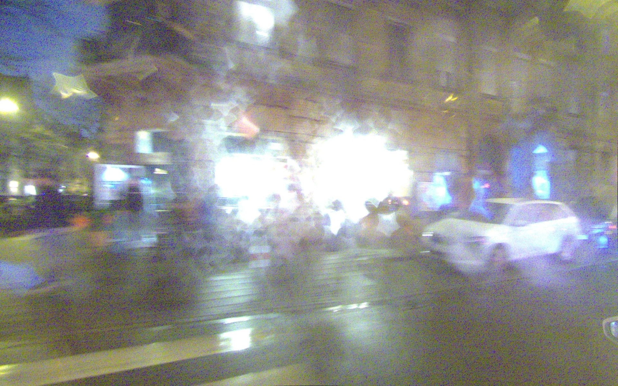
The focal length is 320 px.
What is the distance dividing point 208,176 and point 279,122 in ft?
8.30

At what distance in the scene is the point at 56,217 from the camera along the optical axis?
15.8 feet

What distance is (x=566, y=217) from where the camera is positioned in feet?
25.3

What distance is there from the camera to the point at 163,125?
8.75m

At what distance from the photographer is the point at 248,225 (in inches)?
346

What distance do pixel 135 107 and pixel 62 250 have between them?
209 inches

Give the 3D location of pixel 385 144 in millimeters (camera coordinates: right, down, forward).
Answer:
(2583, -1689, 11036)

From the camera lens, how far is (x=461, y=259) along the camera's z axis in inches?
257

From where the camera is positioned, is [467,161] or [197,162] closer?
[197,162]

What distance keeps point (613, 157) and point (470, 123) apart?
39.3 feet

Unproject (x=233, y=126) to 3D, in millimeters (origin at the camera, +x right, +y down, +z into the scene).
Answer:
(-2130, -1809, 8673)

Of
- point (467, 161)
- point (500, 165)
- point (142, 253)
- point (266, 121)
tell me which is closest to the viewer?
point (142, 253)

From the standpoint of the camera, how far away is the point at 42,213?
15.5ft

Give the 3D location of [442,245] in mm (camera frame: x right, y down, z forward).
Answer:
(2825, 1037, 6841)

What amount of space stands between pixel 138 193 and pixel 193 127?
6.89 feet

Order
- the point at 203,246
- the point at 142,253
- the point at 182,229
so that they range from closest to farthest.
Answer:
the point at 203,246 → the point at 142,253 → the point at 182,229

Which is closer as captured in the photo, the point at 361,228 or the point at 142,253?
the point at 142,253

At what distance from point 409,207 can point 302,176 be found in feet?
14.7

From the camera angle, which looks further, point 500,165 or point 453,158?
point 500,165

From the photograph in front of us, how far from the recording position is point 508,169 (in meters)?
13.6

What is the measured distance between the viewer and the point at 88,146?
3427 centimetres

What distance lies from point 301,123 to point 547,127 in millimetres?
12983

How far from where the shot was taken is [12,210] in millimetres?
14122
